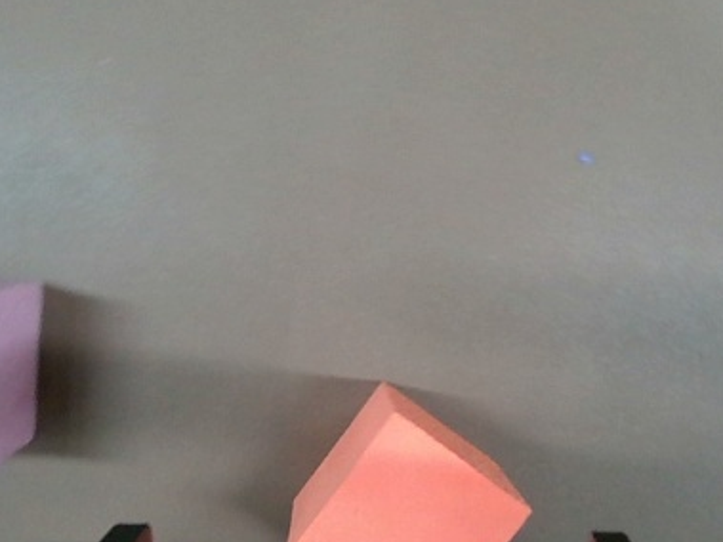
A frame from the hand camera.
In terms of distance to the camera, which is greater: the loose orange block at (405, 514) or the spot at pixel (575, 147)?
the spot at pixel (575, 147)
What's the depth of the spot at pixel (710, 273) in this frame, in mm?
305 millimetres
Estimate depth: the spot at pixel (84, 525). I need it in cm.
30.3 centimetres
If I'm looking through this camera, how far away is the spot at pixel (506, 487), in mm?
255 millimetres
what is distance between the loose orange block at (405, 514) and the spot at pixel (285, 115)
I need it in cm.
15.9 centimetres
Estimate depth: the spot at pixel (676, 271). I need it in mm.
305 millimetres
